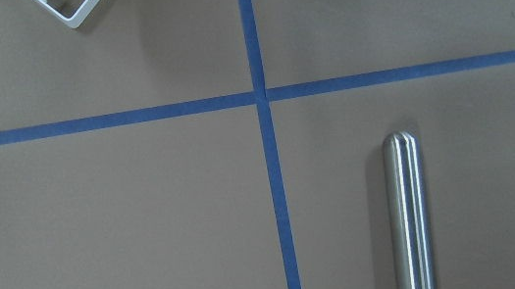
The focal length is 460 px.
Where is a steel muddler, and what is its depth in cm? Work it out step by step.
Pixel: (416, 285)
Opposite edges: (396, 280), (433, 277)
Span in the image = √((433 - 396)² + (280 - 277)²) = 37 px
Physical span ≈ 2.7 cm
Depth = focal length · physical span / span in the image = 460 · 2.7 / 37 = 33.6 cm
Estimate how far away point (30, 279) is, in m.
0.34
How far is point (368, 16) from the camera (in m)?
0.35
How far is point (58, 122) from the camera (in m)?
0.34
